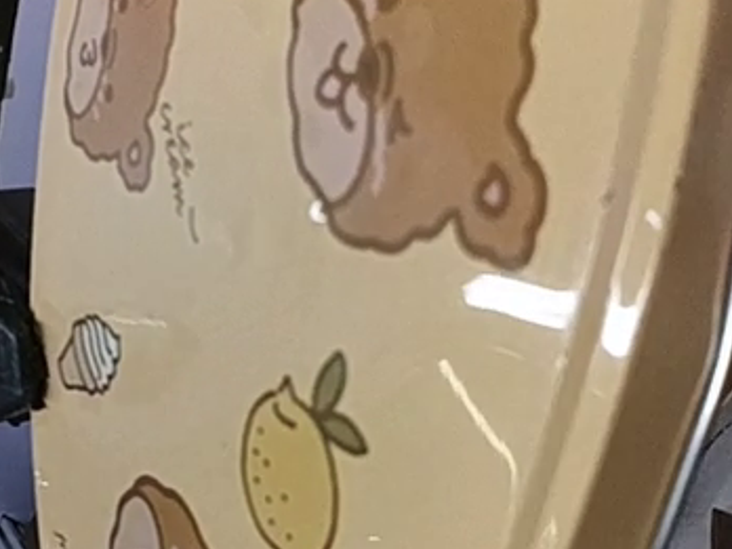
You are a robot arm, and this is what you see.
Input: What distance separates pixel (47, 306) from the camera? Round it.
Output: 5 inches.
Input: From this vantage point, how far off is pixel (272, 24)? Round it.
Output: 3 inches.
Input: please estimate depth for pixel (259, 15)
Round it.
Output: 3 inches.
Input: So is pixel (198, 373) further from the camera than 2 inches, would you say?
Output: Yes.
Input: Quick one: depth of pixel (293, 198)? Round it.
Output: 3 inches.
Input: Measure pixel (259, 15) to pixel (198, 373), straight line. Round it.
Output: 2 inches.
